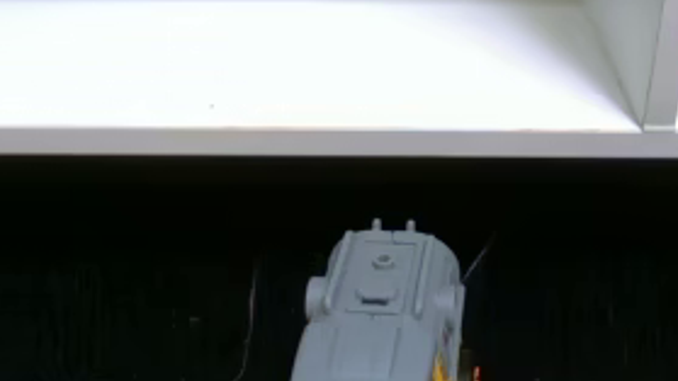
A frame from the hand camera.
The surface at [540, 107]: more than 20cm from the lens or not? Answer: yes
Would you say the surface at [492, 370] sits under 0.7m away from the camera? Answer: yes
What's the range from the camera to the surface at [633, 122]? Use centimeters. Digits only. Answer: 29.2
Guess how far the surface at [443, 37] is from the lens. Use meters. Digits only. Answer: 0.365
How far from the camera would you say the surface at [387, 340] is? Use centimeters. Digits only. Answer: 23.3
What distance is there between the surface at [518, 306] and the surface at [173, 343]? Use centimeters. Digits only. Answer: 15.2
